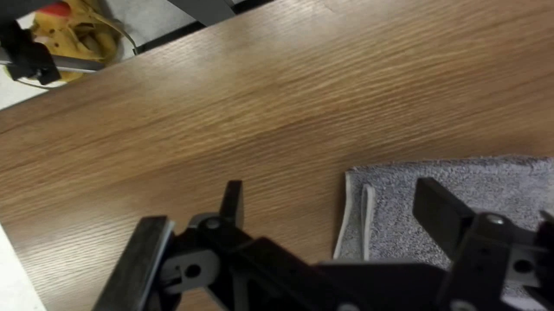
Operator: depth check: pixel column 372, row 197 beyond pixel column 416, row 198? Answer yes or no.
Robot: yes
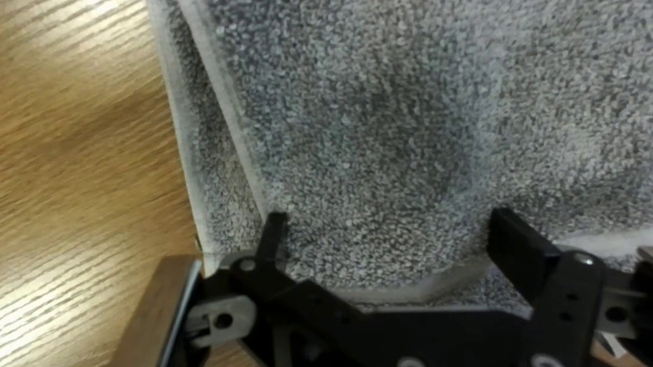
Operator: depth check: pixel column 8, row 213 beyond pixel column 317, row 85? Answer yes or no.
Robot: yes
